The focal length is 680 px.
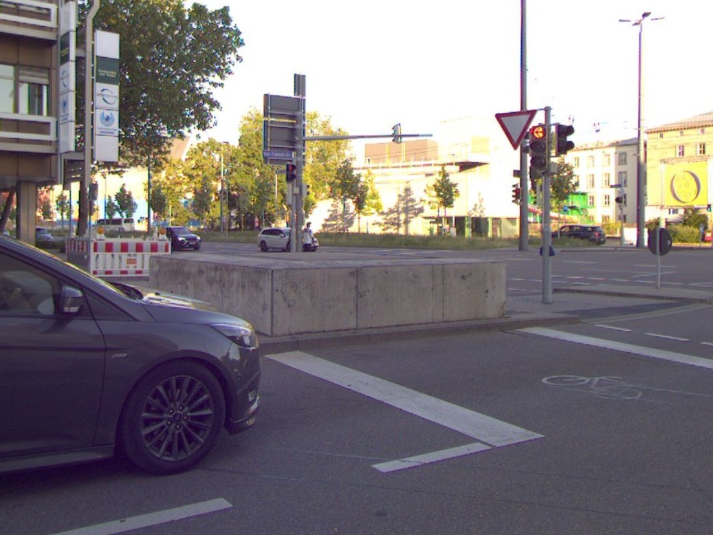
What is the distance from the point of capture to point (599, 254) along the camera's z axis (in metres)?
29.2

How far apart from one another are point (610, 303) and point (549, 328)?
3173mm

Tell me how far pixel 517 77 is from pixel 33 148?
25.7m

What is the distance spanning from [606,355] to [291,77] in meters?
22.4

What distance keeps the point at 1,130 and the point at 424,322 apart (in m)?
19.3

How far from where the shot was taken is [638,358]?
7.78 m

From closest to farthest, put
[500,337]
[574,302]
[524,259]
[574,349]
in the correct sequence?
[574,349], [500,337], [574,302], [524,259]

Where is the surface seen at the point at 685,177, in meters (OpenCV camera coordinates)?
(34.10, -9.39, 77.81)

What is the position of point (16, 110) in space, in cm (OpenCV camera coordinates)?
(-1200, -530, 2213)

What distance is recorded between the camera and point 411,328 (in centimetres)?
857

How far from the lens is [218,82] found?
33.6 metres

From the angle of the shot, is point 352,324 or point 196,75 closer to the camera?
point 352,324

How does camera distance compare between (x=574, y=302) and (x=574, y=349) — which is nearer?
(x=574, y=349)

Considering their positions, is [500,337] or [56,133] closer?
[500,337]

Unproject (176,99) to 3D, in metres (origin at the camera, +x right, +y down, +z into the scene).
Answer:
(-9.73, -8.72, 35.16)

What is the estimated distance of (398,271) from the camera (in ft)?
28.9

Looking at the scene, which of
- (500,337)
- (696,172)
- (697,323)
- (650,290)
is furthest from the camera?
(696,172)

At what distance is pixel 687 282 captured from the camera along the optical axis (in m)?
17.2

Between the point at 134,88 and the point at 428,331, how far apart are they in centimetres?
3033

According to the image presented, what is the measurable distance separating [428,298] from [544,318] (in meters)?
1.90

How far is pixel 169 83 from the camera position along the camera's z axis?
104 ft

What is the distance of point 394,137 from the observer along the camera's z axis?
1262 inches

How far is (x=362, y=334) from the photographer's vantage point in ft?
26.6
